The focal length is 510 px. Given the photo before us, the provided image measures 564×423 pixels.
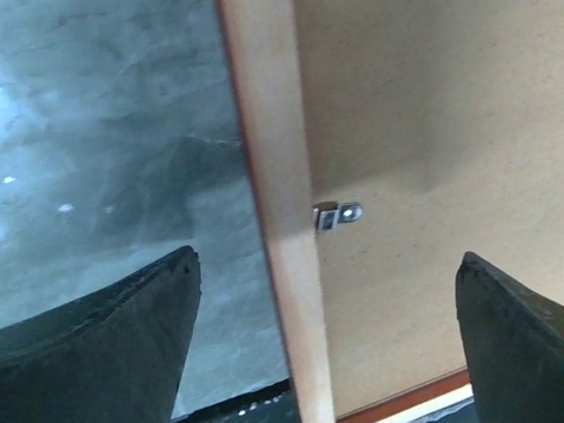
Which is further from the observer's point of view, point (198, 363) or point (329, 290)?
point (198, 363)

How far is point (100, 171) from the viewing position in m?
0.14

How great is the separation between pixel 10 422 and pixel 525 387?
3.17 inches

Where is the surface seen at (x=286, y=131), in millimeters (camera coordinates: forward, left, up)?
(129, -2, 20)

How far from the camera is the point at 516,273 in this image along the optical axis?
0.710 ft

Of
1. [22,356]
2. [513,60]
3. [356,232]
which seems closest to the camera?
[22,356]

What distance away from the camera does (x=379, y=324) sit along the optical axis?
0.682 feet

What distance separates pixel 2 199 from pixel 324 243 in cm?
9.0

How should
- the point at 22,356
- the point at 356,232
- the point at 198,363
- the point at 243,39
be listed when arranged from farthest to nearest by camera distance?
the point at 198,363 → the point at 356,232 → the point at 243,39 → the point at 22,356

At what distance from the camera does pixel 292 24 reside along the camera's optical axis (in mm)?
113

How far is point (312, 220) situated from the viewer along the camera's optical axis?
0.15 meters

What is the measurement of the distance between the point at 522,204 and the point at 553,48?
64 mm

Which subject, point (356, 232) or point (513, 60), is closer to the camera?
point (513, 60)

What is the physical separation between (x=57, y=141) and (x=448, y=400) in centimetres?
20.9

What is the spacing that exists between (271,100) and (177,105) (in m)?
0.03

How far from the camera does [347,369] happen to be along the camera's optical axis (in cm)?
21.9

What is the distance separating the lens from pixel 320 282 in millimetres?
176

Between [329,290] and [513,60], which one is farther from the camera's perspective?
[329,290]

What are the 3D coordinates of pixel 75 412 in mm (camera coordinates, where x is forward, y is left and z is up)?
(87, 33, -32)

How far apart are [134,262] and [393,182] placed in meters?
0.09

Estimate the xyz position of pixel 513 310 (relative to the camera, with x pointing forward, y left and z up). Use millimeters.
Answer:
(94, -45, -19)

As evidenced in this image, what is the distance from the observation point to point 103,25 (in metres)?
0.12

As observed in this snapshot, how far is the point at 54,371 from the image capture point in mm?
81
